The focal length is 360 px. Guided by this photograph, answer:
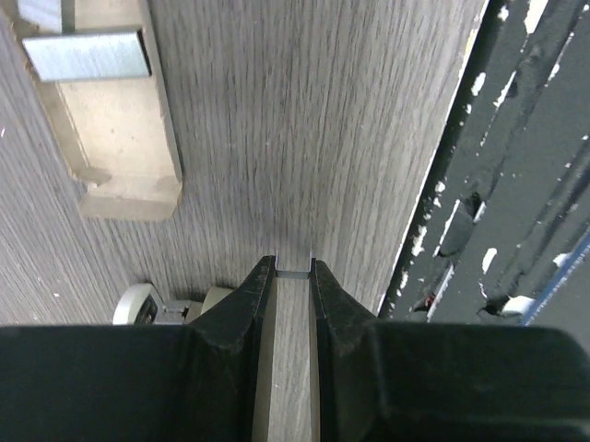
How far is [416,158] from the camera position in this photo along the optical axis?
122mm

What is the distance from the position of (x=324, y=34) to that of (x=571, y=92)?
7.3cm

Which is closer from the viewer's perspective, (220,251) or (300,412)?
(220,251)

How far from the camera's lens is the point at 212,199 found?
0.470ft

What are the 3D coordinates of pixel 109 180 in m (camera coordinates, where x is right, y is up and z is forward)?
(-0.071, 0.016, 0.137)

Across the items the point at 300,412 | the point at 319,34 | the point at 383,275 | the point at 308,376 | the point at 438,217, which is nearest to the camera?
the point at 319,34

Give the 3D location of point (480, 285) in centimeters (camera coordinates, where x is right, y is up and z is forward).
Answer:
(8.0, -2.8, 15.6)

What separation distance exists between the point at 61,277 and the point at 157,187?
0.315 ft

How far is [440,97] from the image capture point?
0.109 metres

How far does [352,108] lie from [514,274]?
0.328 ft

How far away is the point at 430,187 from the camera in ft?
0.427

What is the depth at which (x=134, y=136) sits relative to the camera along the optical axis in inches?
5.04

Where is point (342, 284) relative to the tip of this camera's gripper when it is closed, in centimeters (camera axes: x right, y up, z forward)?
(2.4, -1.1, 1.6)

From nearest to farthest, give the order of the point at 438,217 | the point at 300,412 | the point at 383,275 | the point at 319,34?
the point at 319,34
the point at 438,217
the point at 383,275
the point at 300,412

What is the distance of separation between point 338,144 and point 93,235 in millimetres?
119

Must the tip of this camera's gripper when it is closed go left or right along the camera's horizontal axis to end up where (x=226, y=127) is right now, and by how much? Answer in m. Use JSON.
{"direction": "left", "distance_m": 0.021}

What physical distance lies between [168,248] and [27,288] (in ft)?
0.325

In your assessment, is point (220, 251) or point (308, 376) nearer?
point (220, 251)

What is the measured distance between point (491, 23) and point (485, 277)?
9.9 centimetres

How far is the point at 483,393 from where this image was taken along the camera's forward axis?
3.1 centimetres

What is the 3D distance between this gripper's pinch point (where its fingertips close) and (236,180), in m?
0.040

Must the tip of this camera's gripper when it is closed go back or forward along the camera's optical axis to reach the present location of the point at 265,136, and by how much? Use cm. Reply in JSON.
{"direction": "back", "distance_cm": 2.6}

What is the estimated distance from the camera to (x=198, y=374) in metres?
0.037

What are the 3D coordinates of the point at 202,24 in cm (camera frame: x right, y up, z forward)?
(-2.7, 5.7, 10.3)

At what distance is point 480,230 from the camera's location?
0.137 meters

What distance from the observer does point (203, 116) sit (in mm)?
121

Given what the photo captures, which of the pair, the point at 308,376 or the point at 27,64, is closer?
the point at 27,64
